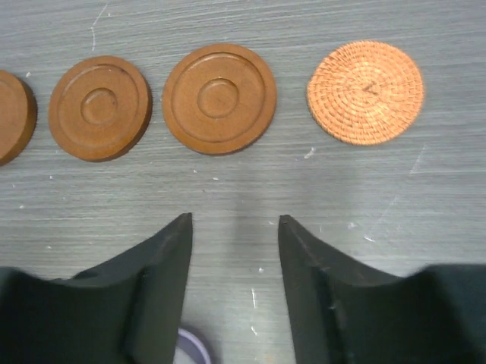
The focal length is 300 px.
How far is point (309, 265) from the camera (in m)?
0.08
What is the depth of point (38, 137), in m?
0.31
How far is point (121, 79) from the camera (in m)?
0.30
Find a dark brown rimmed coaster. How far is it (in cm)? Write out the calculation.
Location: (100, 106)
Opposite edges: (61, 147), (138, 71)
Size in the image = sqrt((138 - 61)**2 + (147 - 71)**2) = 108 px
Actual size ~ 10.7 cm
Depth = focal length * actual size / size in the image = 300 * 10.7 / 108 = 29.7 cm
